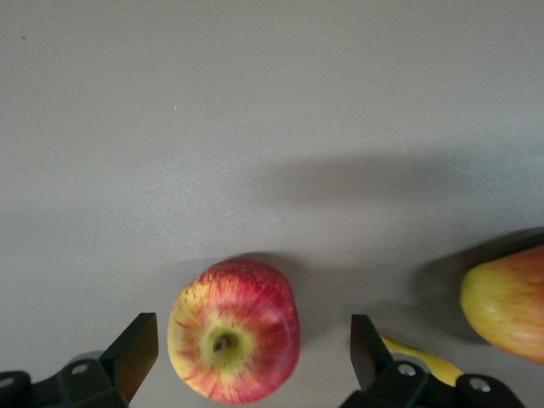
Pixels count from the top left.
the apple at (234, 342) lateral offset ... 0.9 cm to the left
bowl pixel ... not visible
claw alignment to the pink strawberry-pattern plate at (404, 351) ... no pink strawberry-pattern plate in this image
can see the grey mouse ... false
